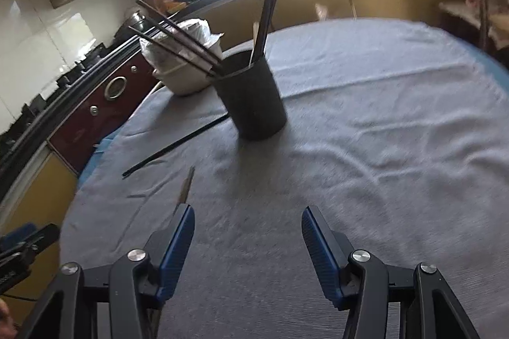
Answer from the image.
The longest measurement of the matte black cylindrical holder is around 0.125 meters.
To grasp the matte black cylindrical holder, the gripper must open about 0.069 meters.
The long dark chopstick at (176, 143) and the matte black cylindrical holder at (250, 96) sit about 0.183 meters from each other.
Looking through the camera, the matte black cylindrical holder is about 0.285 meters away.
